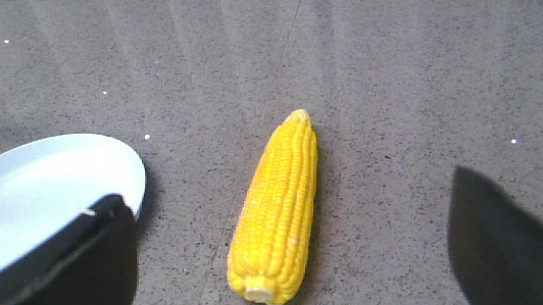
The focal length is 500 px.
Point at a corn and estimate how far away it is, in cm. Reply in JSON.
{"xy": [266, 257], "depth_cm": 31.0}
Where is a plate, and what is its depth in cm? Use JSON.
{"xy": [21, 196], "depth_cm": 44.0}
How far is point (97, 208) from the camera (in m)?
0.104
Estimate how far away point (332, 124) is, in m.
0.477
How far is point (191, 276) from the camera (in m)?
0.355
